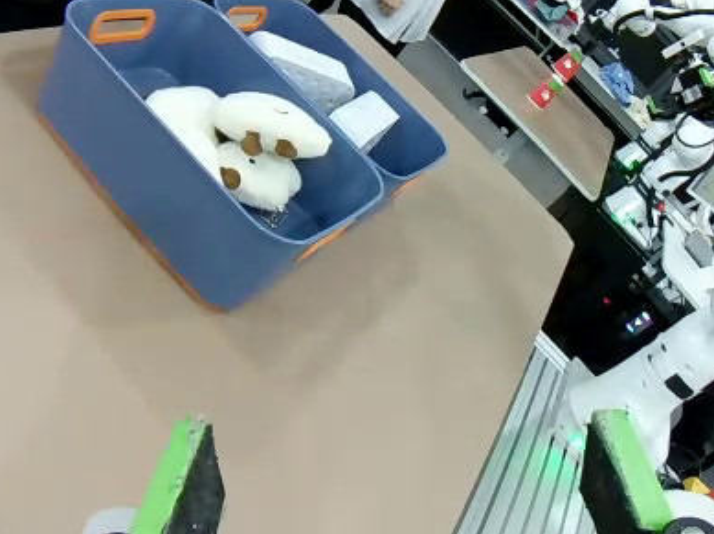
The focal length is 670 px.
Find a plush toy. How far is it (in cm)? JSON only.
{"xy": [265, 123], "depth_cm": 53.4}
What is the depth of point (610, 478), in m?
0.12
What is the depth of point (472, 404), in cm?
63.2
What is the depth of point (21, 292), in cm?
37.8
